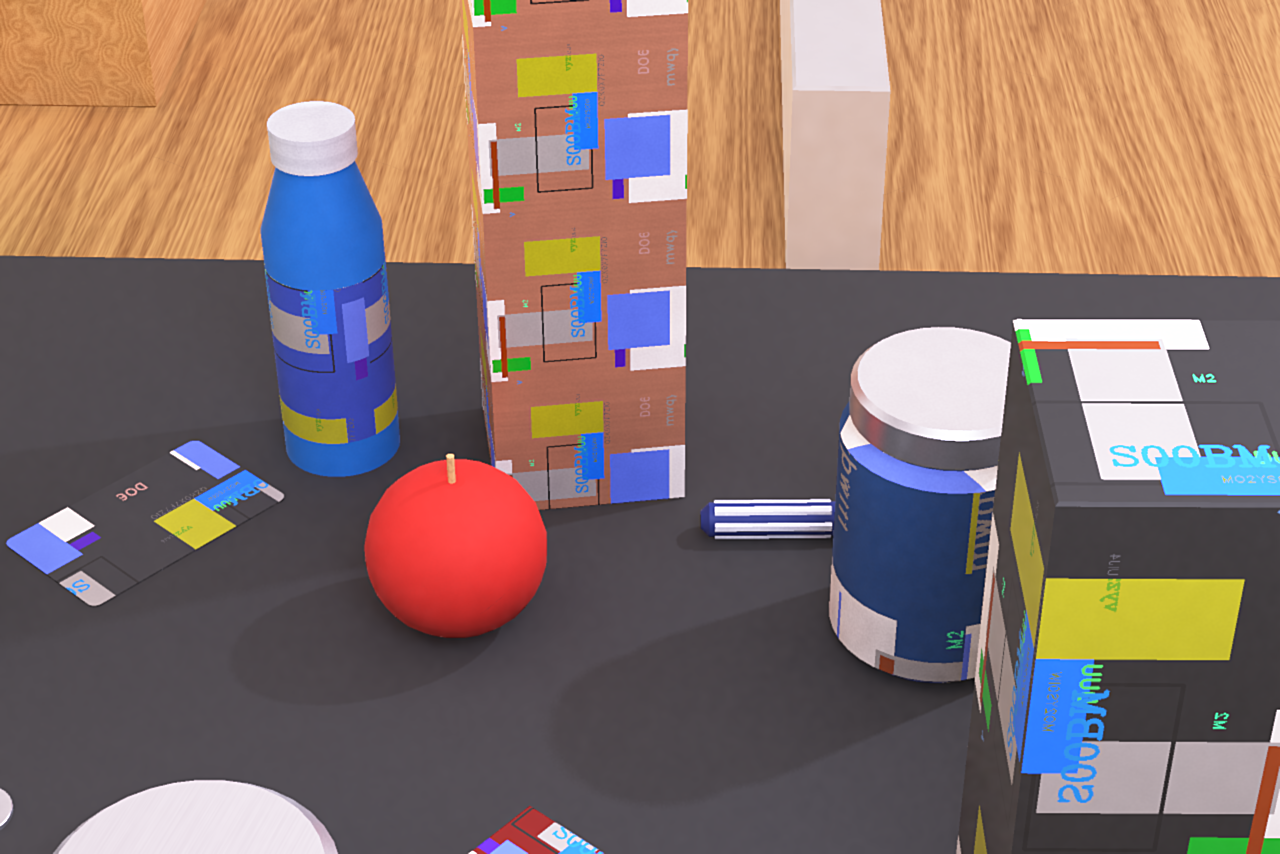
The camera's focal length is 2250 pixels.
the bottle at 328,296 depth from viewpoint ... 0.788 meters
the spot at pixel 393,666 depth from viewpoint ... 0.747 meters
the jar at 918,501 observed depth ... 0.690 meters
the bottle at 328,296 to the spot at pixel 271,204 straight line ... 0.037 meters
range the jar at 918,501 to the screwdriver at 768,519 ... 0.111 meters
